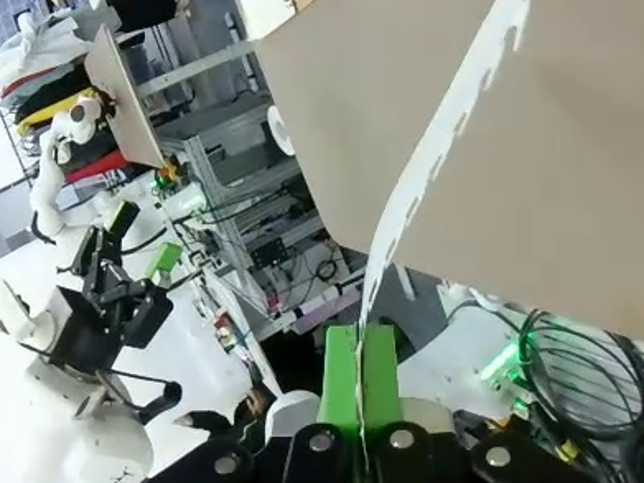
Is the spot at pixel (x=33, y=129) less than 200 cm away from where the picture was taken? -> no
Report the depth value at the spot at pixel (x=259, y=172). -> 257 cm or so.
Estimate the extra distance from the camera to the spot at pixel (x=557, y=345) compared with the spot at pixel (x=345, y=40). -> The gap is 17 cm.
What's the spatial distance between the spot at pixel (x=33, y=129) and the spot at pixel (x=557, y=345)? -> About 422 cm.
